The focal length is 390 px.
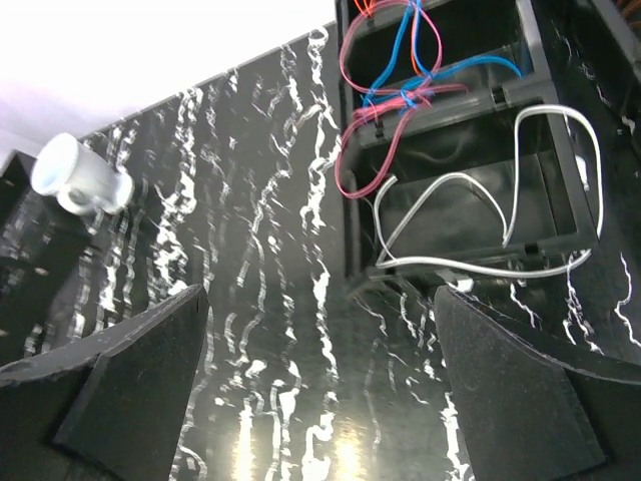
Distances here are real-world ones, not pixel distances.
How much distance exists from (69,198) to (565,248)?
536 mm

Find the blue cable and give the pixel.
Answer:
[414,60]

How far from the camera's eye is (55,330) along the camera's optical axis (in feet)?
1.80

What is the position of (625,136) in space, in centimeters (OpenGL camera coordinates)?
(23.4, 8.4, -30.2)

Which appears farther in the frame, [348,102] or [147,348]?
[348,102]

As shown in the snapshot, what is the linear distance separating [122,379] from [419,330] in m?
0.27

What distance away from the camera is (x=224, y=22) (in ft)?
1.61

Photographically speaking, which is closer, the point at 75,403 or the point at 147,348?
the point at 75,403

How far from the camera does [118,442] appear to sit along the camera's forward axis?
0.279 feet

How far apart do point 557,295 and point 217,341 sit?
320 mm

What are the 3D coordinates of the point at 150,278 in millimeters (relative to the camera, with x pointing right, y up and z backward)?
(-220, -42, -494)

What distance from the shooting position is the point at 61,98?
0.60 m

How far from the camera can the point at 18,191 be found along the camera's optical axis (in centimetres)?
66.2

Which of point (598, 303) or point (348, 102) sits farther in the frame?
point (348, 102)

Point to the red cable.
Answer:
[363, 149]

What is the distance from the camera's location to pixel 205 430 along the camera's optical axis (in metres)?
0.39

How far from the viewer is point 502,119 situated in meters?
0.28

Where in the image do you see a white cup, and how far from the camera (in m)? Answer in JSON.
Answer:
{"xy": [79, 179], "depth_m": 0.499}

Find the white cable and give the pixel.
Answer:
(517, 170)

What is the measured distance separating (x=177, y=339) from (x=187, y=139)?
49.0 cm

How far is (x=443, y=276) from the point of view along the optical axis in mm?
316
